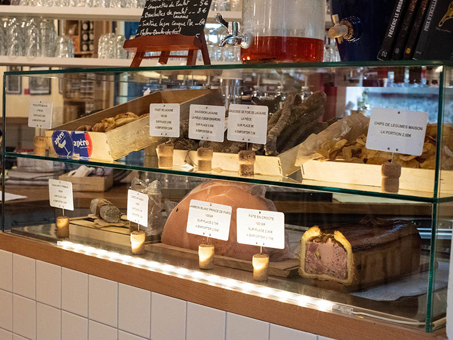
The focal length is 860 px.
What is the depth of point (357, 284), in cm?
128.7
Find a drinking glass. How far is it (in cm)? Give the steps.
Pixel: (33, 38)
Endpoints: (33, 18), (33, 56)
Span in the image = 56 - 18 = 38 px
True span ≈ 11.0 cm
Depth = focal length × true span / span in the image = 860 × 11.0 / 38 = 248.9 cm
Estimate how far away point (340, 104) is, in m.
1.420
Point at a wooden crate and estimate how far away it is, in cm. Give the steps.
Pixel: (135, 128)
Endpoints: (50, 154), (218, 91)
Span in the image = √((218 - 50)² + (154 - 91)²) = 179 px
True span ≈ 33.1 cm
Depth = focal length × true span / span in the image = 860 × 33.1 / 179 = 159.0 cm
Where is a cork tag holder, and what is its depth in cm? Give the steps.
Pixel: (390, 177)
Endpoints: (390, 192), (391, 162)
Span in the image = √((391 - 390)² + (192 - 162)²) = 30 px
True span ≈ 4.2 cm
Depth = focal length × true span / span in the image = 860 × 4.2 / 30 = 120.4 cm
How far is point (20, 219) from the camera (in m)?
1.786
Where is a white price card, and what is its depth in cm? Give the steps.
Pixel: (397, 131)
Endpoints: (368, 130), (425, 132)
Span in the image = √((425 - 368)² + (132 - 130)²) = 57 px
True span ≈ 8.0 cm
Depth = focal length × true span / span in the image = 860 × 8.0 / 57 = 120.7 cm
